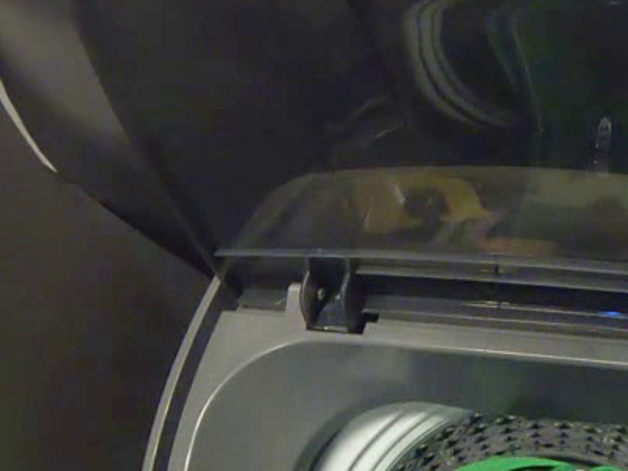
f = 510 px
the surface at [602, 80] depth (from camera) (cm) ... 12
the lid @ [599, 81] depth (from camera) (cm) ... 12
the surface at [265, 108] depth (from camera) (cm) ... 19
